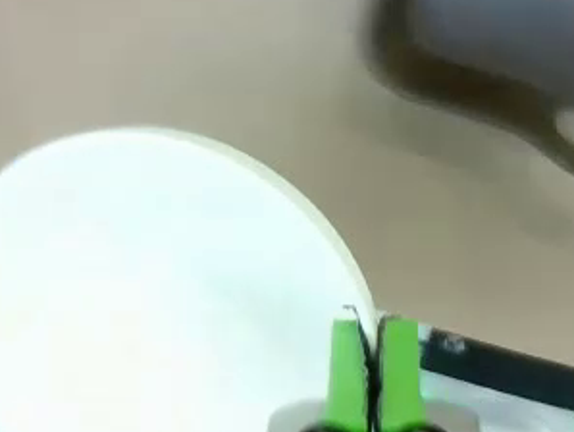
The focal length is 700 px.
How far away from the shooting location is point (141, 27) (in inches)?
14.07

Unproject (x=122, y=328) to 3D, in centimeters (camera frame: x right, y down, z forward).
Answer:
(-4.3, 2.9, 17.6)

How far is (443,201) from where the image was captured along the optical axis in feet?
1.15

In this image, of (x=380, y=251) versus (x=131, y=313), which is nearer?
(x=131, y=313)

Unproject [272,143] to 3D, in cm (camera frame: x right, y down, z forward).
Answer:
(-0.8, -3.7, 36.2)

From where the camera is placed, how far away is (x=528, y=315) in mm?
360

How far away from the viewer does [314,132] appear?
35.4cm

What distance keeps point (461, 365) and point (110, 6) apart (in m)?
0.37

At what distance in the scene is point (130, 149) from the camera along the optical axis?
0.15 meters

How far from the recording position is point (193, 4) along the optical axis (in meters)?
0.35

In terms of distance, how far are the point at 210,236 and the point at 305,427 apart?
0.06 m

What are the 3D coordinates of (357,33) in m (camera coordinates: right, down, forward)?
(0.033, -0.088, 0.330)

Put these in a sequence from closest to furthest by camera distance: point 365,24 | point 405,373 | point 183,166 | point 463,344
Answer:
1. point 405,373
2. point 183,166
3. point 365,24
4. point 463,344

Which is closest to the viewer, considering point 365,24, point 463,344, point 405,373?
point 405,373

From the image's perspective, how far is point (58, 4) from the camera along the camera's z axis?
0.36 m

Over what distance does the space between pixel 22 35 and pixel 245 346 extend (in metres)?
0.28

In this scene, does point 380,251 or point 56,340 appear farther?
point 380,251

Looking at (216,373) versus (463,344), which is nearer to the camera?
(216,373)

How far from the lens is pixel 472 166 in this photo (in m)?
0.34

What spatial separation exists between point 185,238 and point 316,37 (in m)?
0.20

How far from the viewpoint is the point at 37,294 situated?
6.93 inches

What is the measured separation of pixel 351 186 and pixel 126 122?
129 millimetres

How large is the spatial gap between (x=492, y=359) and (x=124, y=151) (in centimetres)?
42.8
